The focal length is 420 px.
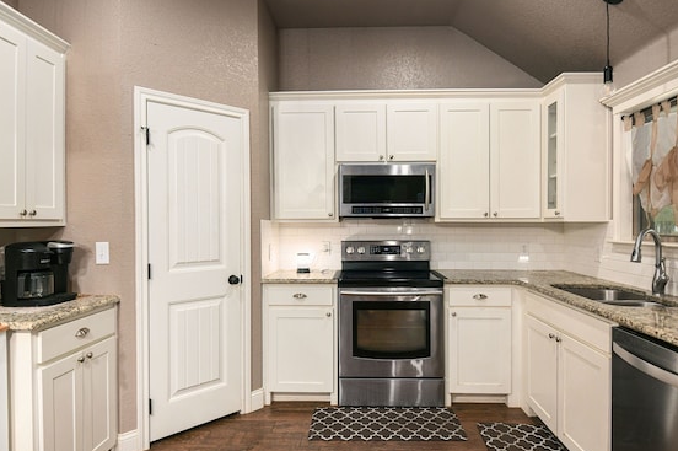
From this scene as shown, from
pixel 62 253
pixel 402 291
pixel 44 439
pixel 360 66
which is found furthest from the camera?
pixel 360 66

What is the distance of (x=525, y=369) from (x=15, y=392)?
9.96ft

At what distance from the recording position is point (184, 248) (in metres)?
2.75

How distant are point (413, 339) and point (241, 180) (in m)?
1.73

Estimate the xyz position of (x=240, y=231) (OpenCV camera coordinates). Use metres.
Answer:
(-0.70, 0.04, 2.99)

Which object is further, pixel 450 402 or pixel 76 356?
pixel 450 402

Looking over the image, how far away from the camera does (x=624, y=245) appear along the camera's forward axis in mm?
2799

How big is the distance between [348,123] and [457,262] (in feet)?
5.15

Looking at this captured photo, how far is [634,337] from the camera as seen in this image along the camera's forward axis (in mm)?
1763

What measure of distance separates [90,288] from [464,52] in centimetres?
351

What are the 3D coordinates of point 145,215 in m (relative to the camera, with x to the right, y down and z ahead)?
(-1.18, -0.06, 2.61)

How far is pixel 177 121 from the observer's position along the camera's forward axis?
2711 millimetres

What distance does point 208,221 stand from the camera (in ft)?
9.35

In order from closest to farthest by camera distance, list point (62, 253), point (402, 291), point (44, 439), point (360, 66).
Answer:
point (44, 439) < point (62, 253) < point (402, 291) < point (360, 66)

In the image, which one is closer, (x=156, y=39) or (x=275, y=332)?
(x=156, y=39)

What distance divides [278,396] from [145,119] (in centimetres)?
220

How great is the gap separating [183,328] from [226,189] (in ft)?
3.15

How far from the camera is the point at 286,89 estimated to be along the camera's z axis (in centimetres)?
386

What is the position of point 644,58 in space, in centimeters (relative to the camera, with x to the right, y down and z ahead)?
(201, -110, 263)

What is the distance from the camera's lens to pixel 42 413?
196cm

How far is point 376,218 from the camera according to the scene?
342cm

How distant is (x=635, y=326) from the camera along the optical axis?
5.72 ft
